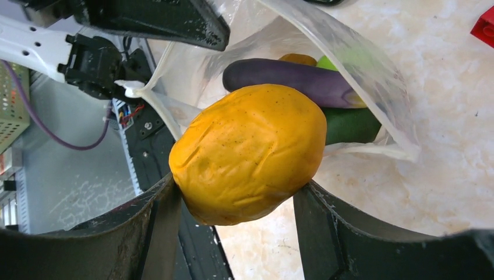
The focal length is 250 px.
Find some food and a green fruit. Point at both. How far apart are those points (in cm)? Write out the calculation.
Food: at (246, 154), depth ≈ 10.4 cm
Green fruit: at (354, 125), depth ≈ 23.2 cm
Gap across the image ≈ 10.2 cm
Depth gap = 23.2 - 10.4 = 12.8 cm
Distance = sqrt(gap across the image^2 + depth gap^2) = sqrt(10.2^2 + 12.8^2) = 16.4 cm
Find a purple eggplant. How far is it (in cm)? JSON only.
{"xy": [320, 83], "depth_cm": 23.1}
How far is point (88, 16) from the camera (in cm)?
14.0
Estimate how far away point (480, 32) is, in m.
0.279
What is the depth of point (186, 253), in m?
0.397
